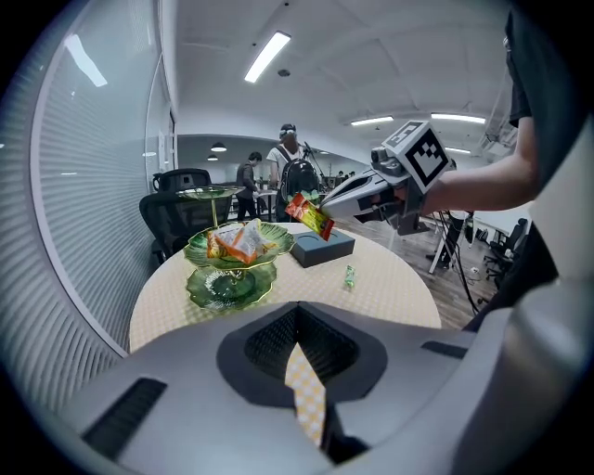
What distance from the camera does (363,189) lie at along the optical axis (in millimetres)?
181

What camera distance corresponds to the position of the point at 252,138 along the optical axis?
3.184 m

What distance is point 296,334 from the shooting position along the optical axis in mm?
97

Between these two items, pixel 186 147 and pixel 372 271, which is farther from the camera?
pixel 186 147

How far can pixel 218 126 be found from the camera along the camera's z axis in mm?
2572

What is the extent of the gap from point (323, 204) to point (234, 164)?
15.745ft

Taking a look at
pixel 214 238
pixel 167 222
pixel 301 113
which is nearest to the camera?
pixel 214 238

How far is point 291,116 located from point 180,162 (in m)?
3.195

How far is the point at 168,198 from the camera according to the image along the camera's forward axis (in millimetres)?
553

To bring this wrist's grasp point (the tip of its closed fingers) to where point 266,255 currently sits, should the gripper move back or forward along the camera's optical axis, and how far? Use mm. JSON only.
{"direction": "forward", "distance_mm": 106}

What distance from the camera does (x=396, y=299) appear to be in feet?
1.083

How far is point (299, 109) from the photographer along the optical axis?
3263mm

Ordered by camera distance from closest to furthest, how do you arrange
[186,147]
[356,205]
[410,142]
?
[410,142], [356,205], [186,147]

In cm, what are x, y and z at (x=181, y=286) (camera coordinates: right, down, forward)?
(-35.6, 16.5, 34.7)

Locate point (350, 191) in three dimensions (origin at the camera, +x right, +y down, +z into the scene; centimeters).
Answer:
(8.1, -6.3, 19.8)

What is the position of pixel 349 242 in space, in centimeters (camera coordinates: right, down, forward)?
(21.5, 3.8, 54.5)

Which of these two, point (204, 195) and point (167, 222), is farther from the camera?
point (167, 222)

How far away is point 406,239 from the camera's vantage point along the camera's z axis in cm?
264.6

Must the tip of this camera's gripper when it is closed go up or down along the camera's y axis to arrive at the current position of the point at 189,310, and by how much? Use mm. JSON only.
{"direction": "down", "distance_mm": 143}

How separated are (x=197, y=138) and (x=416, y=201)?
4.393 m

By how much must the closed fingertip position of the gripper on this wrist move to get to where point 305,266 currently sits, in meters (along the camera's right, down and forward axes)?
(0.025, 0.063, 0.368)

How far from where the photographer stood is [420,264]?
1730mm

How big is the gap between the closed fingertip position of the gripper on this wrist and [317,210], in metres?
0.148

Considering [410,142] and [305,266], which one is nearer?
[410,142]

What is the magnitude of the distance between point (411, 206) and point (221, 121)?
4042mm

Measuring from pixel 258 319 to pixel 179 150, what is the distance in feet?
13.674

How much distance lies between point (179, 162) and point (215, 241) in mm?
3858
